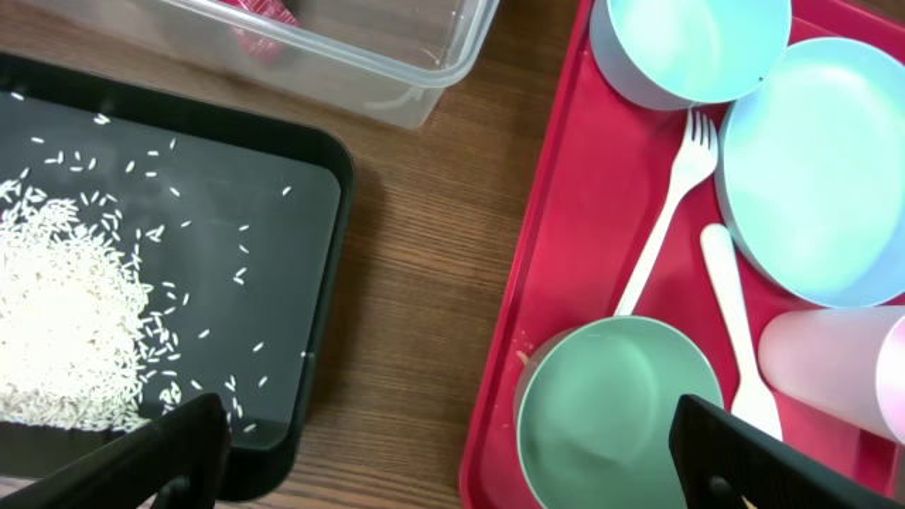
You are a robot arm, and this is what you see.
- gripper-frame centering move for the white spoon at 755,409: 20.0 centimetres to the right, then 15.0 centimetres down.
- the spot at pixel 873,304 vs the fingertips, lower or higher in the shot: Higher.
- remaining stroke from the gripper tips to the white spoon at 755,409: 15.5 centimetres.
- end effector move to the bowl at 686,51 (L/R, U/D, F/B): 15.9 centimetres to the right, then 6.1 centimetres up, then 26.9 centimetres forward.
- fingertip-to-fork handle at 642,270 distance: 23.2 centimetres.
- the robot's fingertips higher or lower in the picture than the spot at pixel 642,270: Lower.
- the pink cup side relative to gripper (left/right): Right.
